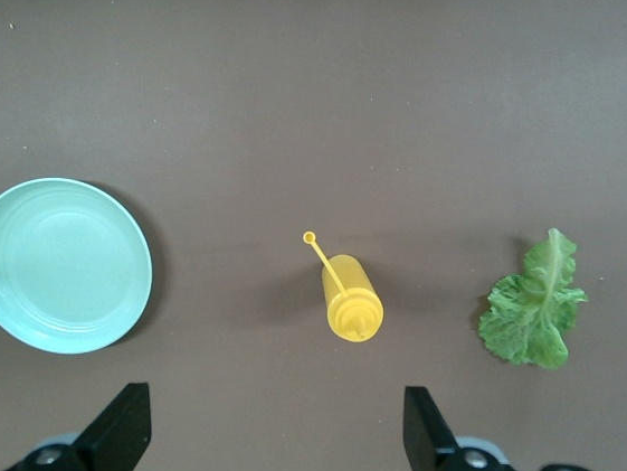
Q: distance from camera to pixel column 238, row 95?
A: About 469 millimetres.
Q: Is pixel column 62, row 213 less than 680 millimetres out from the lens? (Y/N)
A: Y.
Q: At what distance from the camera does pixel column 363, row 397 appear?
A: About 529 millimetres.
